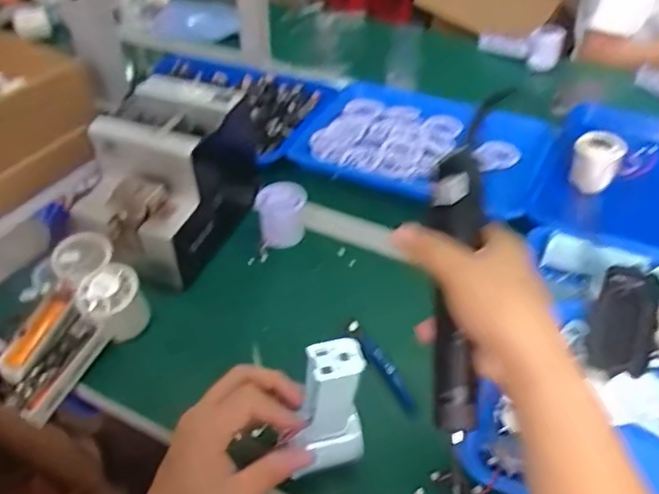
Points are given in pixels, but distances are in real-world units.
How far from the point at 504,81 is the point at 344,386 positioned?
0.833 m

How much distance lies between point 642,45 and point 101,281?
3.580 feet

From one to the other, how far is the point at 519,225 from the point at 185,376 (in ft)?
1.384

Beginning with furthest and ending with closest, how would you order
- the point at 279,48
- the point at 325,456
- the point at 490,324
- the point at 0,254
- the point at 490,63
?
the point at 279,48
the point at 490,63
the point at 0,254
the point at 325,456
the point at 490,324

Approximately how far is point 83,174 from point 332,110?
402 mm

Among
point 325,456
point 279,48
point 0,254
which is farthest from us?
point 279,48

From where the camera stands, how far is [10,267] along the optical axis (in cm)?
59.1

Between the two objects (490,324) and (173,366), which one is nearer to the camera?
(490,324)

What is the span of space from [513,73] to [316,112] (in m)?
0.418

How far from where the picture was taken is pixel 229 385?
16.66 inches

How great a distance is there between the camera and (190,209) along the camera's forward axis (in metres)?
0.586

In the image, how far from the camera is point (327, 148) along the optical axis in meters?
0.822

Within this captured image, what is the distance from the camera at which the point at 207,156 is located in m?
0.652

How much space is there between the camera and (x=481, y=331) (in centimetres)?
38.1

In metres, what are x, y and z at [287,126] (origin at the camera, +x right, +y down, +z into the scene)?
(-0.062, -0.179, 0.851)

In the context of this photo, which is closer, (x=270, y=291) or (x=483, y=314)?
(x=483, y=314)

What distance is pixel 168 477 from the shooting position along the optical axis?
415 millimetres

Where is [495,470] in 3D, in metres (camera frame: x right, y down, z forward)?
(0.132, 0.177, 0.456)

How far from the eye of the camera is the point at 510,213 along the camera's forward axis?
69.2cm

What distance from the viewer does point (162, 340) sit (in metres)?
0.617

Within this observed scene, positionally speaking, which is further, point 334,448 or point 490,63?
point 490,63

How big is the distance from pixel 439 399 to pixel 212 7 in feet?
3.613

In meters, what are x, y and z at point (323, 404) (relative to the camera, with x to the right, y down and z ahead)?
(-0.005, 0.115, 0.420)
